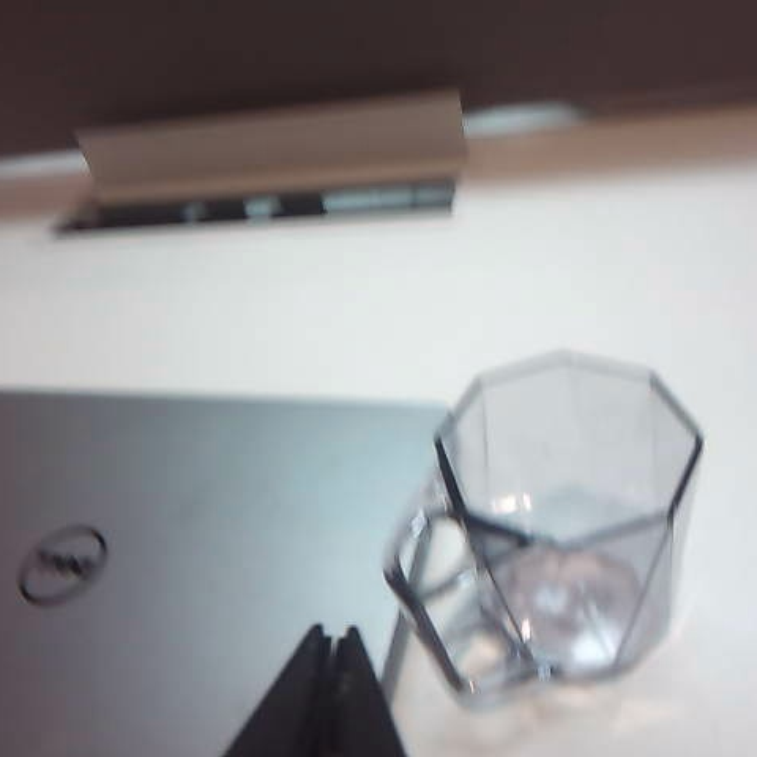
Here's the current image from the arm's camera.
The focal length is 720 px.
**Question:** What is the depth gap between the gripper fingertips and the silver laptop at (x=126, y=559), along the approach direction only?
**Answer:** 0.168 m

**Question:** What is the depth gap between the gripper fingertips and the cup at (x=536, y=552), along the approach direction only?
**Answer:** 0.083 m

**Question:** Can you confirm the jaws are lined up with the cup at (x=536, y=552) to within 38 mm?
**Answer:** no

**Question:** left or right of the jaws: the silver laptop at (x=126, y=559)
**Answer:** left

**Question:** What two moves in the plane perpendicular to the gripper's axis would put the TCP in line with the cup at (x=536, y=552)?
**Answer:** right: 0.044 m, down: 0.065 m

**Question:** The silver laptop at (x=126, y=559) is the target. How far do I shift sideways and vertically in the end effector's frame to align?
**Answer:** left: 0.119 m, down: 0.157 m

